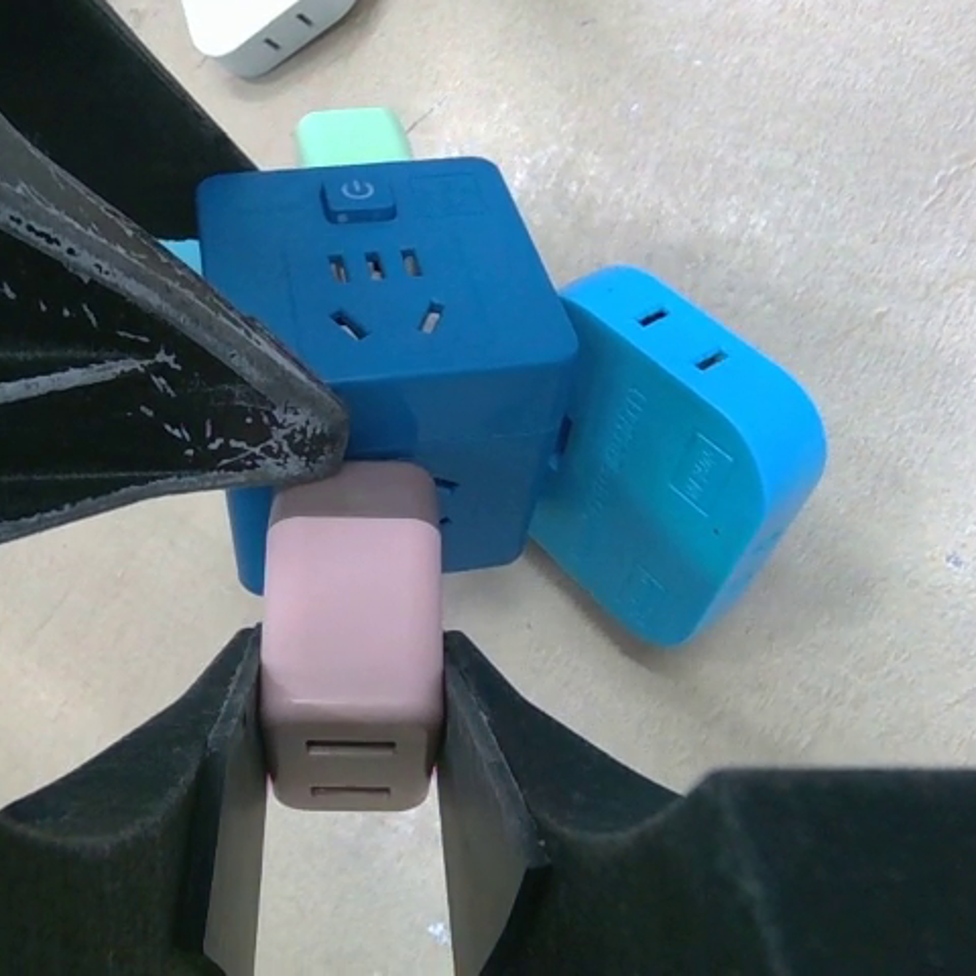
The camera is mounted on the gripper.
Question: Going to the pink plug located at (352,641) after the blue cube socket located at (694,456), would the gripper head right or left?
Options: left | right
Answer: left

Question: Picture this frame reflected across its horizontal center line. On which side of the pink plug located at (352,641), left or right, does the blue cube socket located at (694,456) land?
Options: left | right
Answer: right

